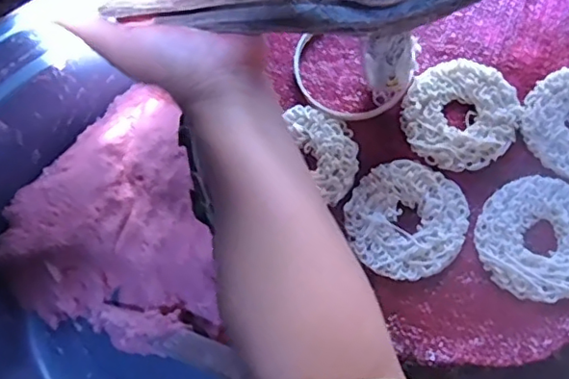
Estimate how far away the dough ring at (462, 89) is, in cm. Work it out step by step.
Edge pixels: (400, 117), (519, 117)
Physical size ≈ 8.4 cm
Size in the image = 519 − 400 = 119 px
Focal length ≈ 570 px
Depth = focal length × physical size ÷ size in the image = 570 × 8.4 ÷ 119 = 40.2 cm
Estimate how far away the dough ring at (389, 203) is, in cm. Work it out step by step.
Edge pixels: (343, 220), (469, 220)
Physical size ≈ 8.3 cm
Size in the image = 469 − 343 = 126 px
Depth = focal length × physical size ÷ size in the image = 570 × 8.3 ÷ 126 = 37.5 cm
